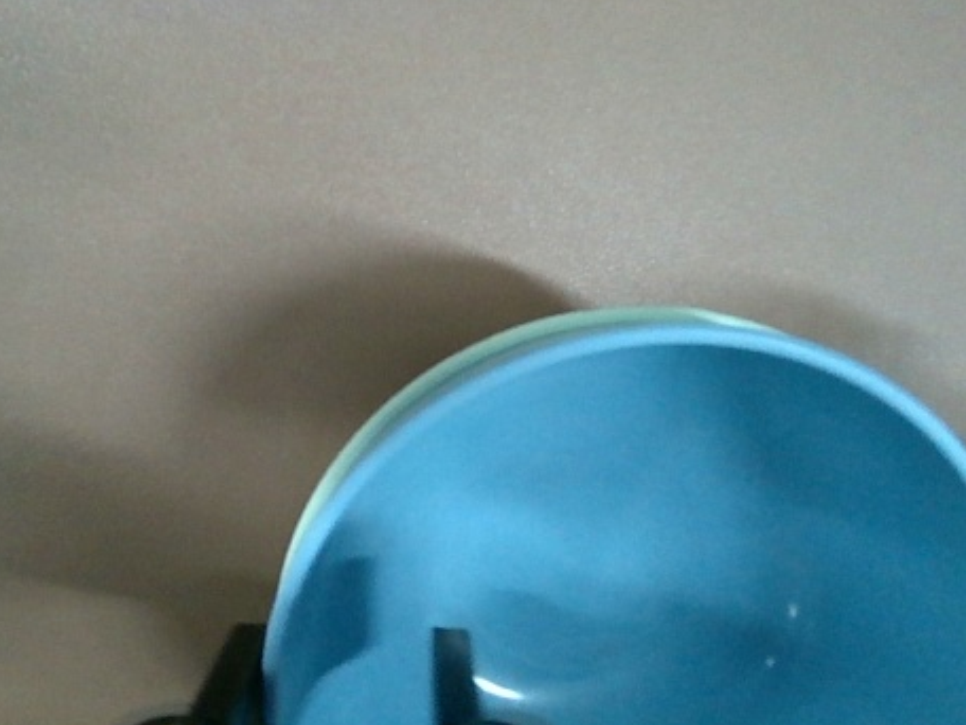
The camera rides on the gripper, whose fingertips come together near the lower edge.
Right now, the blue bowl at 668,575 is 85 millimetres from the gripper tips.
